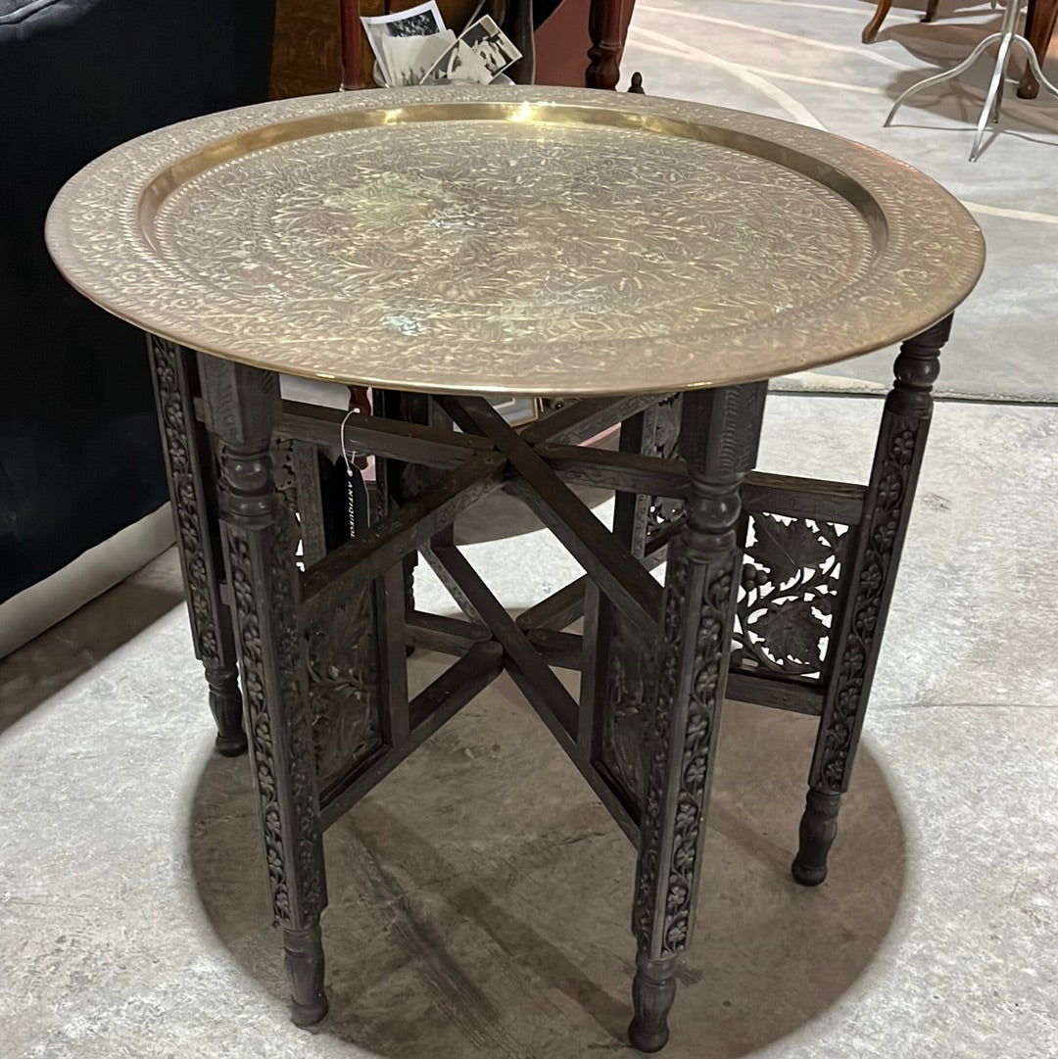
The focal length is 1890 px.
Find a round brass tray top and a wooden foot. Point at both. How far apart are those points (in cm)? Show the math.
Round brass tray top: pixel (517, 239), depth ≈ 118.1 cm
Wooden foot: pixel (305, 975), depth ≈ 125.8 cm
Difference across the image ≈ 49.8 cm
Depth difference = 125.8 - 118.1 = 7.7 cm
Distance = √(difference across the image² + depth difference²) = √(49.8² + 7.7²) = 50.4 cm
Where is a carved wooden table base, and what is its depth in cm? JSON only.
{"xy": [634, 648], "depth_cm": 122.0}
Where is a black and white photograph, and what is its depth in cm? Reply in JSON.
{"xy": [477, 55], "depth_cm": 167.1}
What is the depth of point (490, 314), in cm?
107.1
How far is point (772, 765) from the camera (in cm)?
152.9
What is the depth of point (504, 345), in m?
1.033
